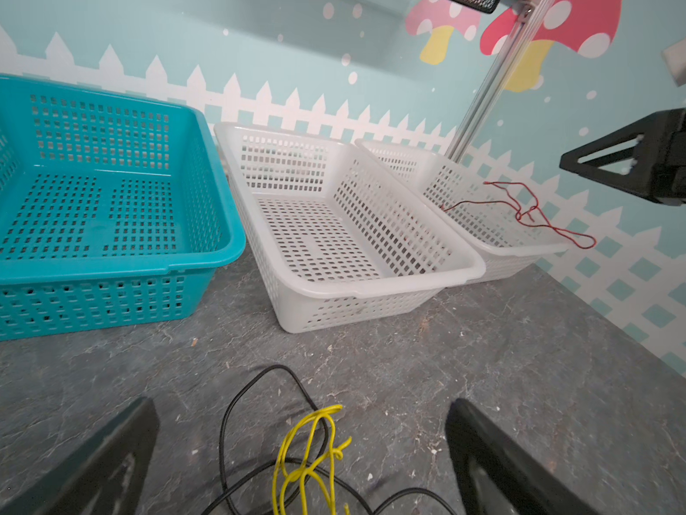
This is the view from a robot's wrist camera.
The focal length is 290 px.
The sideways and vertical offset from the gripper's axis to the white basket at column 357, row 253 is 0.095 metres right and 0.127 metres down.
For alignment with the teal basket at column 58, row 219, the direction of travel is left.
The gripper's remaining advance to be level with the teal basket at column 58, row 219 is 0.270 metres.
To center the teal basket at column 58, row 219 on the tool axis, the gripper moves 0.287 metres left and 0.040 metres down.
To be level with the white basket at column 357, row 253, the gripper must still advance 0.350 metres.
